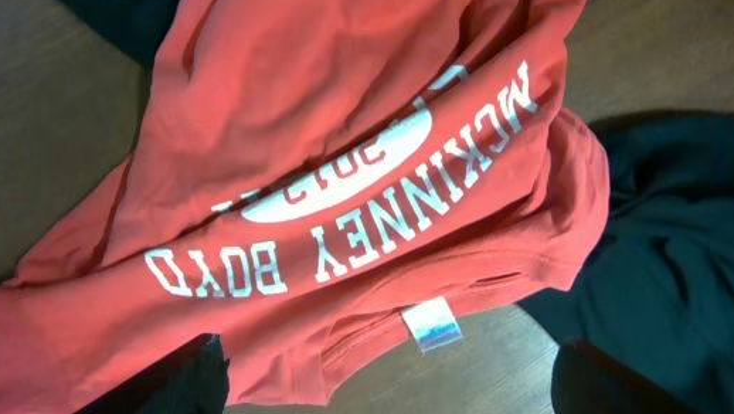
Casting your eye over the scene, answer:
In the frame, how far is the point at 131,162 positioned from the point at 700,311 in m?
0.45

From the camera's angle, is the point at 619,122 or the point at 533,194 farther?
the point at 619,122

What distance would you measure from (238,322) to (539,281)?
21.9 cm

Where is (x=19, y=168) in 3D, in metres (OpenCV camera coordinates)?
(-0.266, -0.030, 0.361)

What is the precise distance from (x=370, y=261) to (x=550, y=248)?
12.4cm

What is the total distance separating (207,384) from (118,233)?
0.962 feet

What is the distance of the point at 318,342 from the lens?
34.4 centimetres

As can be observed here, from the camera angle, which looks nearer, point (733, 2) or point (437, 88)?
point (437, 88)

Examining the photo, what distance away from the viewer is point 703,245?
334 millimetres

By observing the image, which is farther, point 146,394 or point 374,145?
point 374,145

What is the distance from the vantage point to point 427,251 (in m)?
0.33

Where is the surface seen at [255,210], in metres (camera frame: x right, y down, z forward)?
(-0.078, 0.002, 0.330)

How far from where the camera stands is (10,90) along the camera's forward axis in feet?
1.19

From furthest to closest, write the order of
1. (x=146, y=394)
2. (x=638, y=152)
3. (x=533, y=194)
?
(x=638, y=152) → (x=533, y=194) → (x=146, y=394)

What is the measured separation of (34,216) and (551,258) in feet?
1.27

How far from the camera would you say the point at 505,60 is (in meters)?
0.31

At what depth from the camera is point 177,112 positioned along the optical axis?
0.33 metres

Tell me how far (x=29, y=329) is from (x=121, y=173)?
0.13 m

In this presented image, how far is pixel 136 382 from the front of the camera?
73mm

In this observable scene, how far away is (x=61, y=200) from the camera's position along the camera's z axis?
361 millimetres

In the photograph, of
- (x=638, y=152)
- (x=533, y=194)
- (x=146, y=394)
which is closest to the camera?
(x=146, y=394)

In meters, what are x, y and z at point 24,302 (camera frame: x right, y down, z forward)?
(-0.249, 0.070, 0.347)

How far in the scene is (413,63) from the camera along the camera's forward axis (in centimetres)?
32.8
